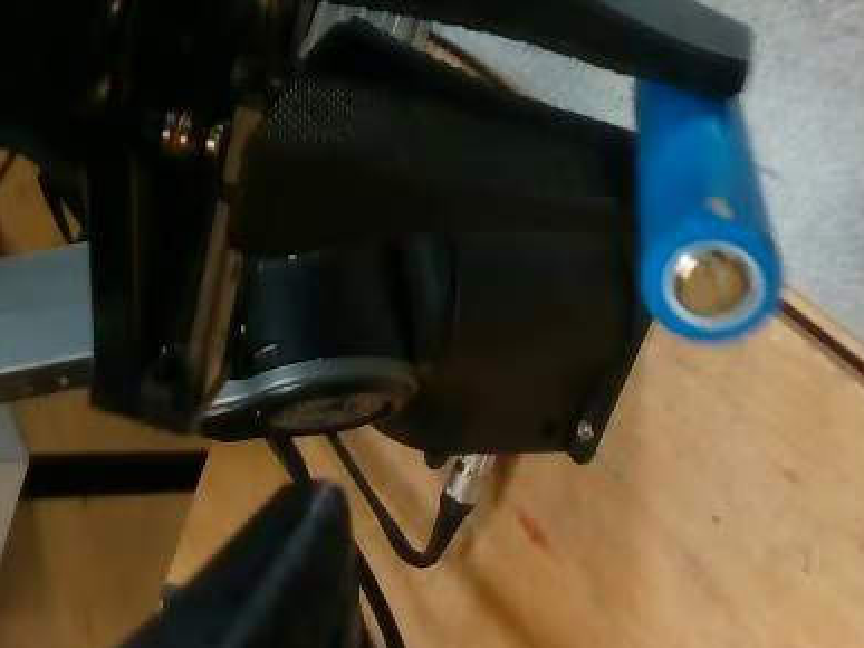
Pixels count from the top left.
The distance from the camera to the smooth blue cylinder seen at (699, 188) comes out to 0.184 metres.
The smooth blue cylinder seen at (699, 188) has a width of 0.017 metres.
